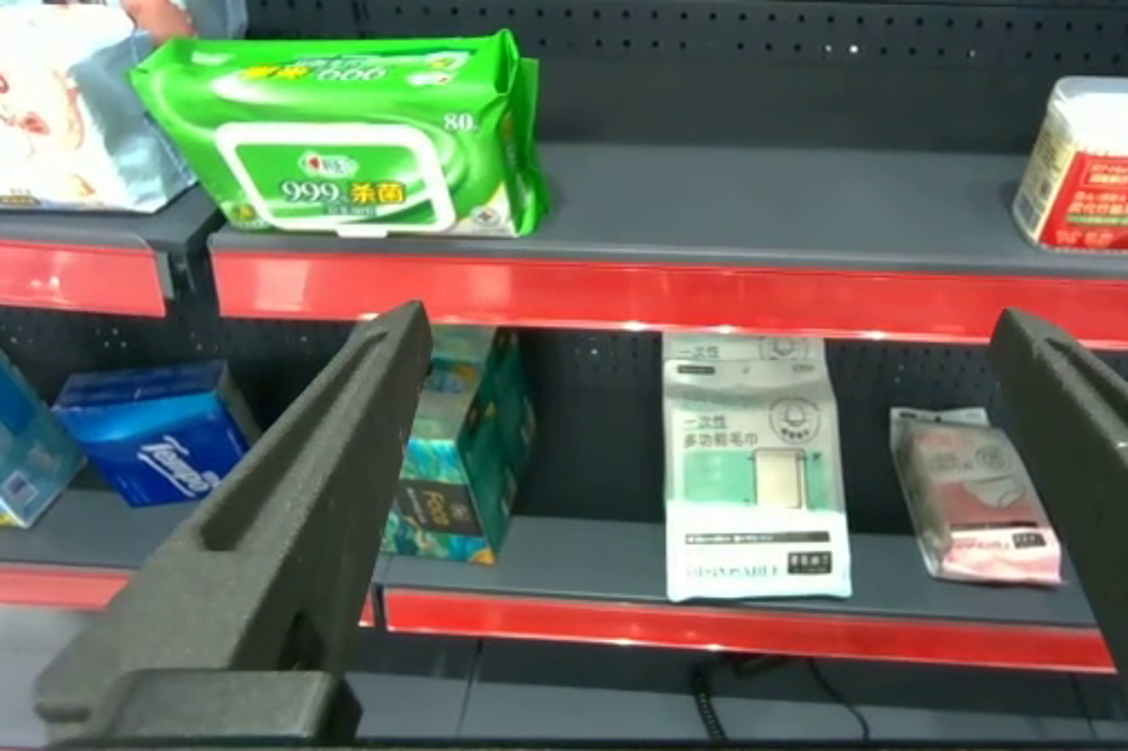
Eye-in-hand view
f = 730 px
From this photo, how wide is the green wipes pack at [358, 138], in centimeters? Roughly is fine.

10

